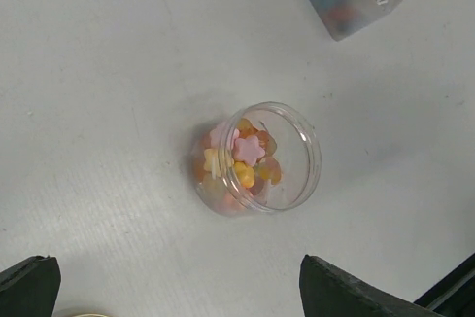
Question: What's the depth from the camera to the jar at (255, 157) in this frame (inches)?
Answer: 12.6 in from the camera.

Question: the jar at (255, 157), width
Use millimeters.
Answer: Looks like 98 mm.

